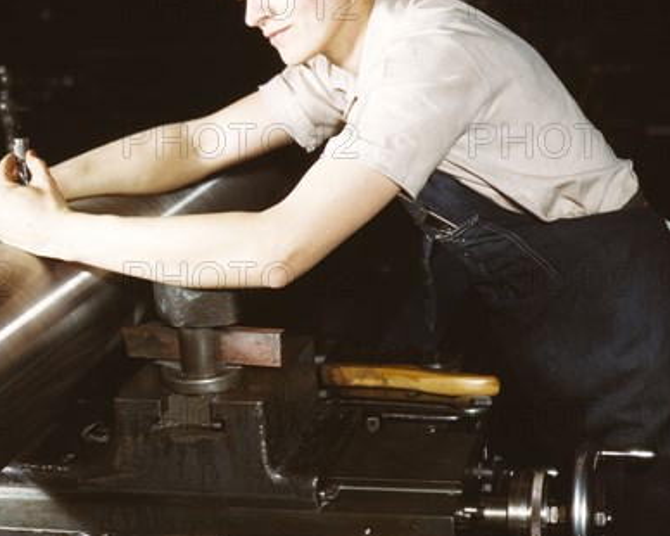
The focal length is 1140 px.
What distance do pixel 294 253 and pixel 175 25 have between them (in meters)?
3.48

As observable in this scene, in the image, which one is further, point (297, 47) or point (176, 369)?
point (297, 47)

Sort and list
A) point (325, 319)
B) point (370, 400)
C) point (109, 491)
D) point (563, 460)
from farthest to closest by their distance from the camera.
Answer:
point (325, 319), point (563, 460), point (370, 400), point (109, 491)

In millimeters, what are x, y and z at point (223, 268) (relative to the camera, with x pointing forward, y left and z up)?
(1295, 127, -1)

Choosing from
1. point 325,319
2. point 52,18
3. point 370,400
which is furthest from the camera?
point 52,18

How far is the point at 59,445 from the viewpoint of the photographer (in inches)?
53.2

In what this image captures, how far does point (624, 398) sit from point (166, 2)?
3451 mm

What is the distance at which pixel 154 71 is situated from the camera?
4147mm

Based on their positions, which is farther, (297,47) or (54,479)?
(297,47)

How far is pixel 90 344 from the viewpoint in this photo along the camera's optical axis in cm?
141

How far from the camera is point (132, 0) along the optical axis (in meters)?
4.62

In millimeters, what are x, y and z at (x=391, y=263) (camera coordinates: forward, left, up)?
(3006, -147, 11)

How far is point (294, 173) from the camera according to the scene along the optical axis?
2089 mm

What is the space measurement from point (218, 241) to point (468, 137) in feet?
1.41

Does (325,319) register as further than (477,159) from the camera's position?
Yes

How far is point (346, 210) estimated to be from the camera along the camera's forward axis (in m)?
1.38

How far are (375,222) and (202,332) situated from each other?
6.03 feet

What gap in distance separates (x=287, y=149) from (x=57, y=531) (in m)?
1.00

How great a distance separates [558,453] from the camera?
1.78 m

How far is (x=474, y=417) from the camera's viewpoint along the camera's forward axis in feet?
4.83

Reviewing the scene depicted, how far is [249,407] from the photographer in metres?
1.24

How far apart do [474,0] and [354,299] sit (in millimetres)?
1138

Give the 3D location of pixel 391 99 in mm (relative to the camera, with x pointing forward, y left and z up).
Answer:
(1432, -70, 211)
